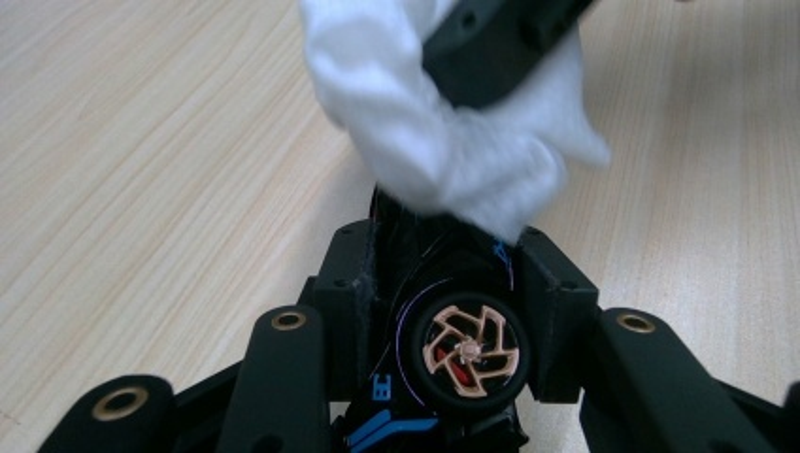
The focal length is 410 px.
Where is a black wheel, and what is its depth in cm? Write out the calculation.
Position in the image: (465, 350)
Opposite edges: (409, 379), (524, 330)
Size in the image = √((524 − 409)² + (379 − 330)²) = 125 px
Physical size ≈ 2.2 cm
Distance = focal length × physical size ÷ size in the image = 410 × 2.2 ÷ 125 = 7.2 cm
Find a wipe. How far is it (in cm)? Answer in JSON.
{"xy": [465, 163], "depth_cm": 8.1}
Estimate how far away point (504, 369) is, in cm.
7.2
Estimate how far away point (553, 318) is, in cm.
7.0
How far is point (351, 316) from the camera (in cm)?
7.2
